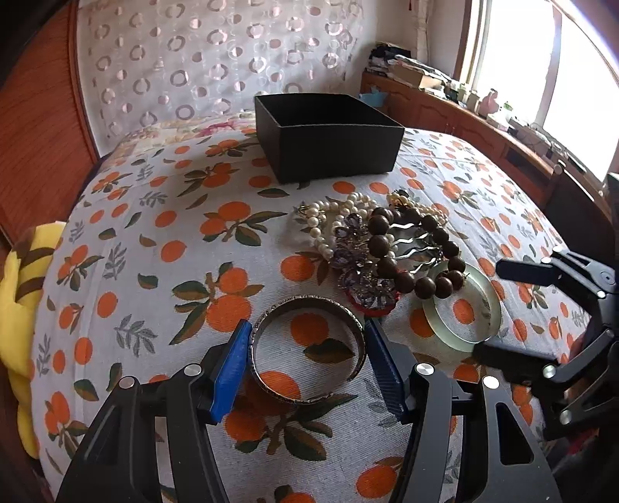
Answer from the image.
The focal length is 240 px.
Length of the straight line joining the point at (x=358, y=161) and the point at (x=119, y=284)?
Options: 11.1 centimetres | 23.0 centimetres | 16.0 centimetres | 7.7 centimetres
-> 23.0 centimetres
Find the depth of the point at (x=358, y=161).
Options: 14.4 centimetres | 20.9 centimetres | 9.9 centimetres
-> 20.9 centimetres
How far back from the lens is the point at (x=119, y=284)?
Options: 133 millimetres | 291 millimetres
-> 133 millimetres
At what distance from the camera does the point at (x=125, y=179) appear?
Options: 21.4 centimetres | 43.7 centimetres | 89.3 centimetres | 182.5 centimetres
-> 21.4 centimetres
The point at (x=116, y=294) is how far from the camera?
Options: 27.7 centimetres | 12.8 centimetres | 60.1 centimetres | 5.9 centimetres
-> 12.8 centimetres
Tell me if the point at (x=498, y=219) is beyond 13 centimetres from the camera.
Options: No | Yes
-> Yes
